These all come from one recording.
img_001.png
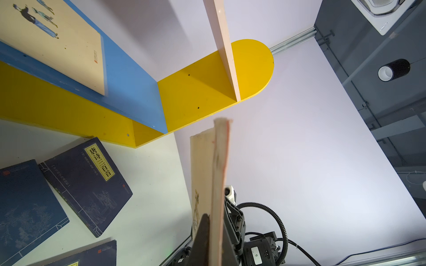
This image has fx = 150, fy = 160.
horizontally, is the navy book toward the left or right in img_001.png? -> left
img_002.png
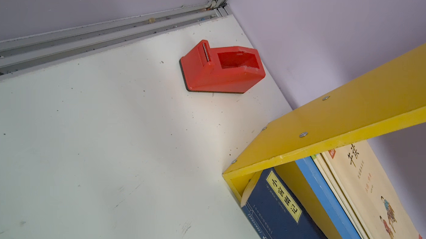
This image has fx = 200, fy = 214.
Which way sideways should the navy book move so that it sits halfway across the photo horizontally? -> left
